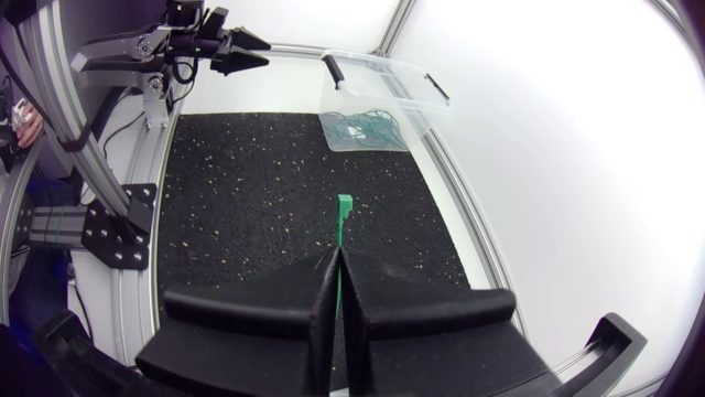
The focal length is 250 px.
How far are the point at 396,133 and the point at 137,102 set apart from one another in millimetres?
703

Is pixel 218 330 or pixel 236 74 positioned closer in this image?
pixel 218 330

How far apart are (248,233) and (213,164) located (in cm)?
16.5

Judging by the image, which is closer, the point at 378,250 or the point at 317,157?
the point at 378,250

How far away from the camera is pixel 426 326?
0.118 ft

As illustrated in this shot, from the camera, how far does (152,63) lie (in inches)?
12.42

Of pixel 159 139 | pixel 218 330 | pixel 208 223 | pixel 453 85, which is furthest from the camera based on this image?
pixel 453 85

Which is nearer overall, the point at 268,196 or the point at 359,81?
the point at 268,196

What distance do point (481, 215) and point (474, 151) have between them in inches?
6.67

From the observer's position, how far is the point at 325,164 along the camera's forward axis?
53.7cm

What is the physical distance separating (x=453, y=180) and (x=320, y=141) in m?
0.362

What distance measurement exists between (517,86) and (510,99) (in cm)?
3.8

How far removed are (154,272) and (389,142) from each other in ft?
1.862

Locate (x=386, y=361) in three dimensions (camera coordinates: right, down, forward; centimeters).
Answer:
(0.7, 2.7, 3.2)

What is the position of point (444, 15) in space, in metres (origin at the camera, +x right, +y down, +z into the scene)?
(0.322, -0.534, 0.606)

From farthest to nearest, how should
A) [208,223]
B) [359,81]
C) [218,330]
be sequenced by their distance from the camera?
1. [359,81]
2. [208,223]
3. [218,330]

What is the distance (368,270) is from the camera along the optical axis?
0.070 meters

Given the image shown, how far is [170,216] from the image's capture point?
0.364 meters

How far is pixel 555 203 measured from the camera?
382 mm

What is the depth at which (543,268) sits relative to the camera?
40.0cm

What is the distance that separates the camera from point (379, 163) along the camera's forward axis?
0.591 metres

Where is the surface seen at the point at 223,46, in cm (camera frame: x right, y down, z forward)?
(-20.8, -24.4, 35.4)

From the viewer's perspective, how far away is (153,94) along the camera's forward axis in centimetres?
37.8
